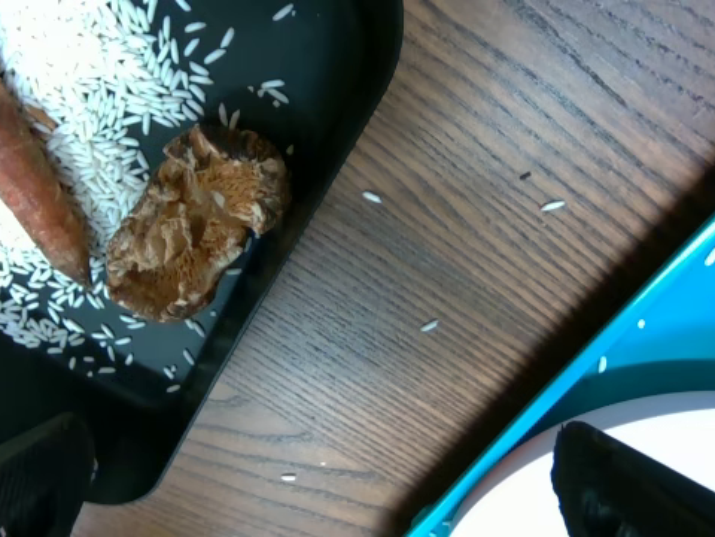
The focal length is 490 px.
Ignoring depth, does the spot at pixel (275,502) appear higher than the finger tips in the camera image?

No

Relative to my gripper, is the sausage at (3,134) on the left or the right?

Left

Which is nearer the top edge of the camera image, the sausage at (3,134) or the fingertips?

The sausage at (3,134)

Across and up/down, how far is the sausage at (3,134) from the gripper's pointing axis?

9.5cm to the left, then 4.5cm up

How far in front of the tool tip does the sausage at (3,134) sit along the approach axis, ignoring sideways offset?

Around 7.6cm

